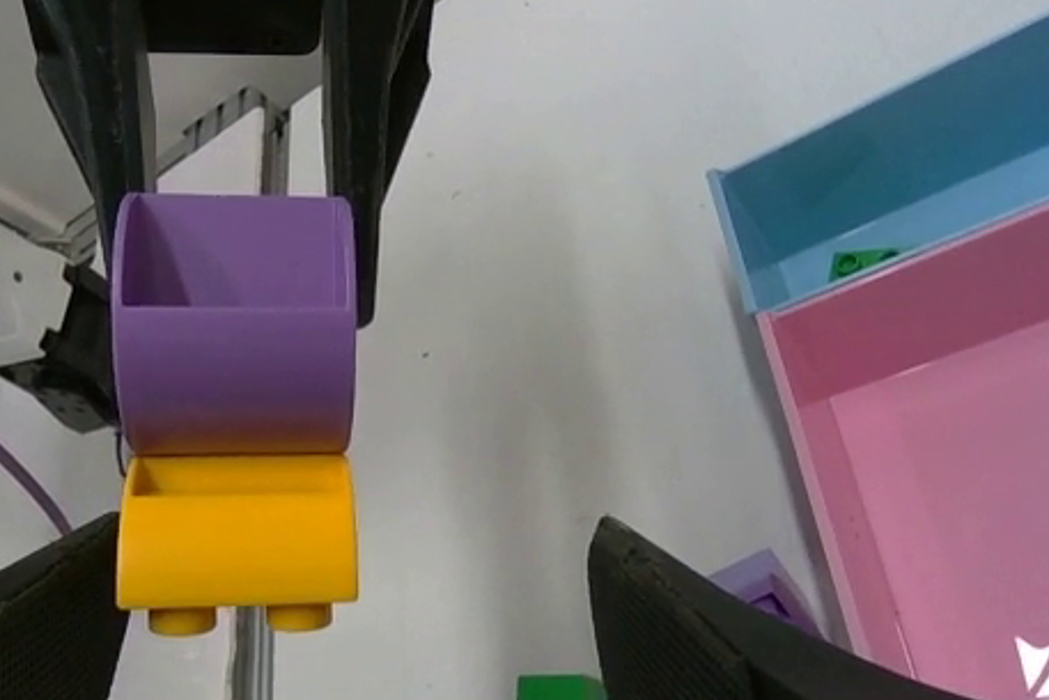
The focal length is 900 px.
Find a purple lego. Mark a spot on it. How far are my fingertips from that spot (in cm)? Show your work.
Where the fingertips would meet: at (359, 536), depth ≈ 14.9 cm
Purple lego: at (230, 285), depth ≈ 13.2 cm
Forward = object depth - fingertip depth = 13.2 - 14.9 = -1.7 cm
Right of the fingertips ≈ -1.8 cm
Down from the fingertips ≈ -3.9 cm
Distance = √(forward² + right² + down²) = √((-1.7)² + (-1.8)² + (-3.9)²) = 4.6 cm
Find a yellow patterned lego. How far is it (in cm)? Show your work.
Pixel: (221, 531)
Edge pixels: (119, 546), (356, 543)
Size in pixels = √((356 - 119)² + (546 - 543)²) = 237 px
Actual size ≈ 3.1 cm
Depth = focal length × actual size / size in pixels = 900 × 3.1 / 237 = 11.8 cm
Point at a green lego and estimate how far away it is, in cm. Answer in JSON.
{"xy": [547, 698], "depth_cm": 36.9}
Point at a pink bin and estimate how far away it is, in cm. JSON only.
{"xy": [956, 386], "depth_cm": 34.3}
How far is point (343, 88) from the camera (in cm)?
14.6
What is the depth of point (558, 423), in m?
0.458
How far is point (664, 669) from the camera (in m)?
0.105
